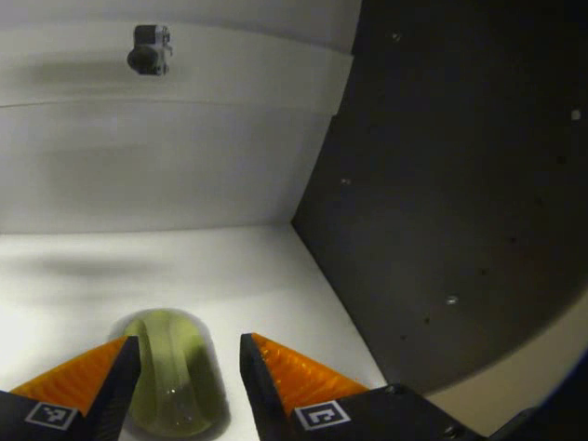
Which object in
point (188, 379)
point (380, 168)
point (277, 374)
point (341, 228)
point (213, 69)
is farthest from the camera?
point (341, 228)

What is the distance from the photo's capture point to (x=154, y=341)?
166 mm

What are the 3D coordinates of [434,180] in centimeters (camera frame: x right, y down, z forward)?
(10.9, -3.0, 20.7)

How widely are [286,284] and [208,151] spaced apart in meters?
0.166

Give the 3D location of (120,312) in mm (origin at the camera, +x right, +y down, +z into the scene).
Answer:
(-133, 89, 200)

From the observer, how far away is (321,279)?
0.316 meters

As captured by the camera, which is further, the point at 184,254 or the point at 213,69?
the point at 184,254

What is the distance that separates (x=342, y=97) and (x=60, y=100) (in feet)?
0.868

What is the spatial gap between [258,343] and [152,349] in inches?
3.08

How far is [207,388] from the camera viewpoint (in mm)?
153

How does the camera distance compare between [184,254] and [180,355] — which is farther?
[184,254]

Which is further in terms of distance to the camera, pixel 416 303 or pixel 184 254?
pixel 184 254

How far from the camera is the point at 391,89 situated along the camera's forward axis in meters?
0.228

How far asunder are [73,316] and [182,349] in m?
0.098

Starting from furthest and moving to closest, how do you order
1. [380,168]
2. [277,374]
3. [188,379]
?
[380,168] → [188,379] → [277,374]

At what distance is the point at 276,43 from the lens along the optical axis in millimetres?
220

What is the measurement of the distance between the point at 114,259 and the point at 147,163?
10.9 cm

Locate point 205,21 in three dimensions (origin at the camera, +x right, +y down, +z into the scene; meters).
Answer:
(-0.055, -0.178, 0.179)

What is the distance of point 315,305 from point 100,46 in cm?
31.9

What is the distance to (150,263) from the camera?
0.823 feet

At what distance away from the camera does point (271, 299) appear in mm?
273

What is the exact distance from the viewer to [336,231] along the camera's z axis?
0.313 m

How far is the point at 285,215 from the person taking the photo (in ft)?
1.233
